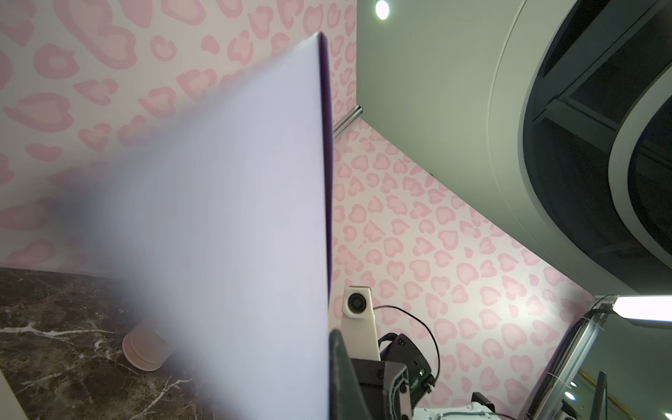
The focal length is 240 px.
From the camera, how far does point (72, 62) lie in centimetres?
32.7

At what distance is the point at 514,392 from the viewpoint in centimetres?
67.8

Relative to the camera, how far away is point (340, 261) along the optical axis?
0.830m

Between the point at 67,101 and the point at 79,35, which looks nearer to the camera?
the point at 79,35

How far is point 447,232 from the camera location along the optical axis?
83.9cm

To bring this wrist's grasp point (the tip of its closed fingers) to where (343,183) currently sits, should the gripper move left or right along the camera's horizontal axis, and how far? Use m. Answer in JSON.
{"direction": "right", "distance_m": 0.060}

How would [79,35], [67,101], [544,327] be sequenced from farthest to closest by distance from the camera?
[544,327], [67,101], [79,35]

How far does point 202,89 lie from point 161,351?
0.500 meters

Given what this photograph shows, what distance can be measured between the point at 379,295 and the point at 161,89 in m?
0.765

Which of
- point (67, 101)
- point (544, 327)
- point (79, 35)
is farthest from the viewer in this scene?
point (544, 327)

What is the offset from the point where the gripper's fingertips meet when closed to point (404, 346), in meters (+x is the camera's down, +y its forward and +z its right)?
(0.128, 0.231, 0.105)

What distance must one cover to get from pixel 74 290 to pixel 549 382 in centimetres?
118.1

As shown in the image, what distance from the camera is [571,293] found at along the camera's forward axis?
0.749 metres

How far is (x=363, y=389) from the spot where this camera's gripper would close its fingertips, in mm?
196

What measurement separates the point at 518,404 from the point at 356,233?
25.65 inches

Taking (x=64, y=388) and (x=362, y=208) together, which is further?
(x=362, y=208)

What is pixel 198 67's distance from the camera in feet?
1.487

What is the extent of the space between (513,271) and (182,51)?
3.455 feet

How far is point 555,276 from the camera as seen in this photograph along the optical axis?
0.768 m

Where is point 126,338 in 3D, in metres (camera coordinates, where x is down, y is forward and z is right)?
(0.237, 0.457, -0.394)

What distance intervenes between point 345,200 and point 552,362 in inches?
30.62

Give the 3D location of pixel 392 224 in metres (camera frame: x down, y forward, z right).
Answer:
(0.052, 0.859, 0.235)

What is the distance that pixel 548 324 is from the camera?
0.725 meters

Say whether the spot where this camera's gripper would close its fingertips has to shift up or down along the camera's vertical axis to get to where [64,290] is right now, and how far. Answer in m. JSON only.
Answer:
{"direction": "down", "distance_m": 0.092}

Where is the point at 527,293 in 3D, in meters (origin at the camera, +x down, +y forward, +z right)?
(0.254, 0.758, 0.645)

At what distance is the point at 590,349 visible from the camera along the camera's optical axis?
0.686m

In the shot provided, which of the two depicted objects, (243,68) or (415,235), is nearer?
(243,68)
